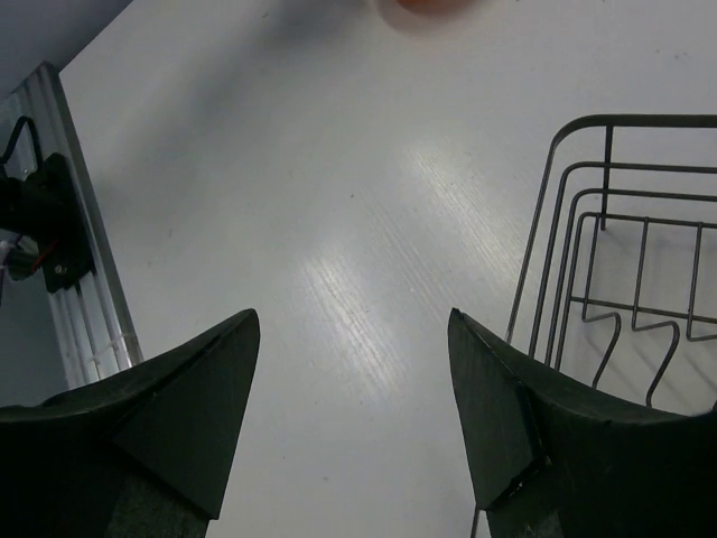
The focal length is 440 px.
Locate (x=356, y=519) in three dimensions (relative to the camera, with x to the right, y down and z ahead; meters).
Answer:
(-0.008, 0.196, 0.340)

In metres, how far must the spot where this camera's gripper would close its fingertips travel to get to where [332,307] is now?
0.24

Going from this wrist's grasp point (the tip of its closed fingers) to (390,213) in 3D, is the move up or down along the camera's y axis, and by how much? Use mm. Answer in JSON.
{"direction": "up", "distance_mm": 66}

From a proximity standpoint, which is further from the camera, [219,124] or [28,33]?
[28,33]

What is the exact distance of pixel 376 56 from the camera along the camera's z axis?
1.449ft

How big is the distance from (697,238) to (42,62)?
34.63 inches

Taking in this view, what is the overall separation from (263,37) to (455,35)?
23.2 centimetres

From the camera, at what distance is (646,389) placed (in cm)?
28.9

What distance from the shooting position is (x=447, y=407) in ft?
1.10

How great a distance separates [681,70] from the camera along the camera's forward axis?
0.33 m

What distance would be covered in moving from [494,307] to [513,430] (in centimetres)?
26.9

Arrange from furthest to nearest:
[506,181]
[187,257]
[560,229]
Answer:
1. [187,257]
2. [506,181]
3. [560,229]

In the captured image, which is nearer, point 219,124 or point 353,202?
point 353,202

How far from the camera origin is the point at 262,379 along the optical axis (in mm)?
402

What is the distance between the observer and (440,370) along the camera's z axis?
1.125ft

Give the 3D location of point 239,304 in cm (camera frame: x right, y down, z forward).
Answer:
(-12.6, 3.7, 43.2)

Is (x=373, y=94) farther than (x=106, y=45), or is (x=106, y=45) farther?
(x=106, y=45)

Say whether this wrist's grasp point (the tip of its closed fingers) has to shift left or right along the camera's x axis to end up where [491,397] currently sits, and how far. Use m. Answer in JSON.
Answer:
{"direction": "right", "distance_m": 0.032}

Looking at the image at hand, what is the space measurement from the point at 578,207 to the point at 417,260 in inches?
5.16

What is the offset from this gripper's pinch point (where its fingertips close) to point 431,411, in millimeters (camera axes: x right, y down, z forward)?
(55, 93, 189)

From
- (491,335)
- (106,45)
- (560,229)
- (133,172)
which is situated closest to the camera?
(491,335)

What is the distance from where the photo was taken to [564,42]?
0.37 metres

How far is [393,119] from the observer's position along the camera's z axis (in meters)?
0.42

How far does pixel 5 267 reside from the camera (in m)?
0.57

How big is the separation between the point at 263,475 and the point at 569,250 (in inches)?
12.31

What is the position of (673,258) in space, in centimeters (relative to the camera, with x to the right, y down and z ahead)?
(21.1, -0.6, 30.1)

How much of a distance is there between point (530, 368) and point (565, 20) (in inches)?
15.28
